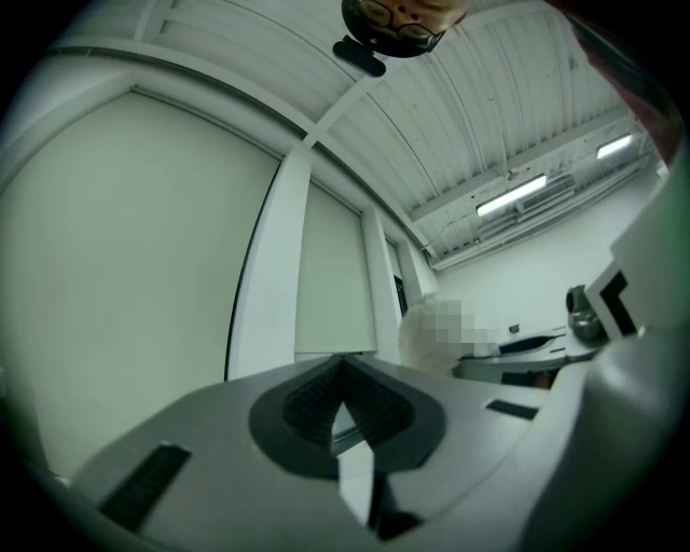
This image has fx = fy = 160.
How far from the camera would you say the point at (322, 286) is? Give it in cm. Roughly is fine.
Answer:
105
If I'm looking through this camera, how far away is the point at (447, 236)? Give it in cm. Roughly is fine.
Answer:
267
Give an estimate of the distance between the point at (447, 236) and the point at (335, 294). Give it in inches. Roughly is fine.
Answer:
105
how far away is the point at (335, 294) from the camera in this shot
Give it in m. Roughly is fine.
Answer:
1.11
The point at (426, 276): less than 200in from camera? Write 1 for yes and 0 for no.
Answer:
1
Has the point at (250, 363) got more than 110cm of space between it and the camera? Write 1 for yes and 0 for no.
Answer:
0
